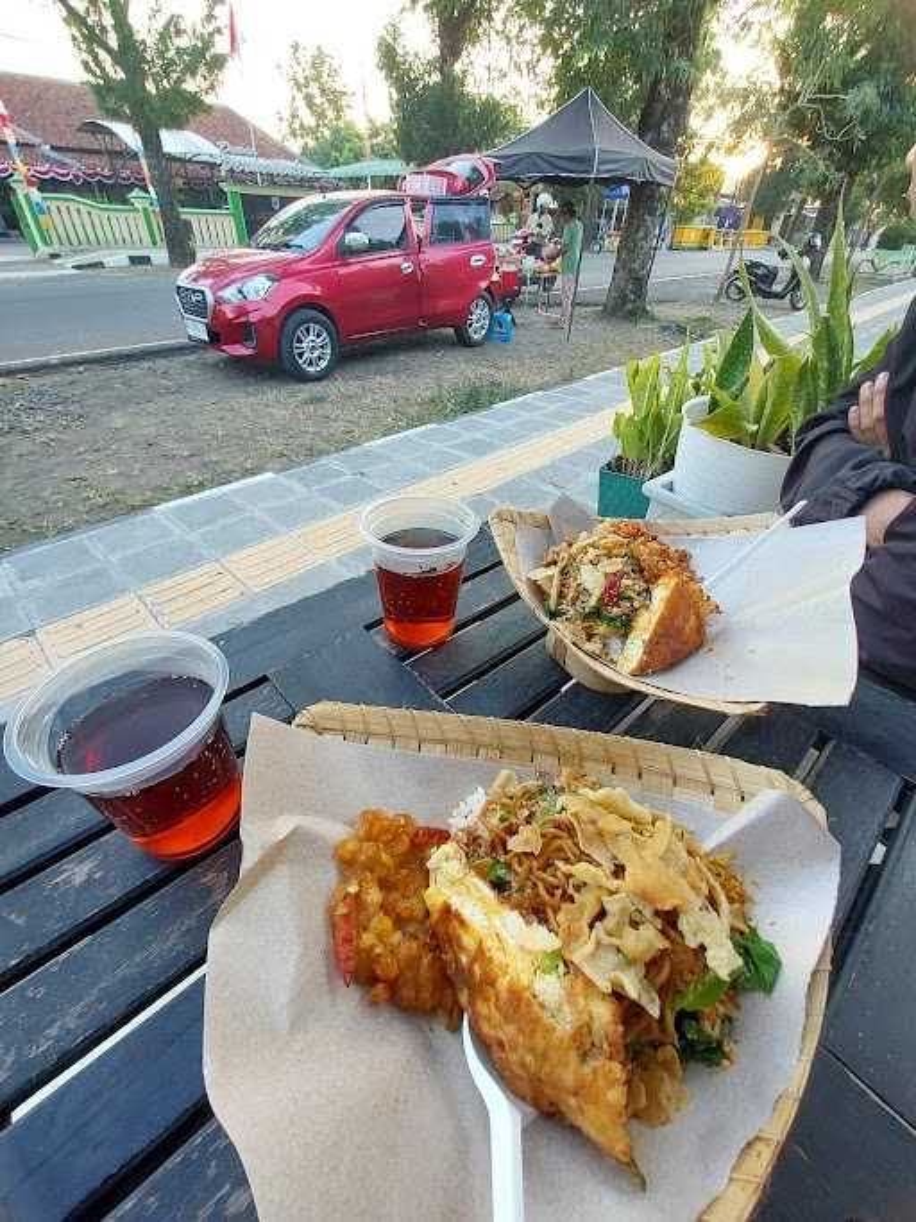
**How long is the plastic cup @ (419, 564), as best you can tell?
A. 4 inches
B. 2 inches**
A.

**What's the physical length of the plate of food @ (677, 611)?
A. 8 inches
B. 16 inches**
A.

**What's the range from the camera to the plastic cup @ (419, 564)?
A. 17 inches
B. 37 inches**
A.

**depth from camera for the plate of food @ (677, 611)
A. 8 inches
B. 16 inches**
B.

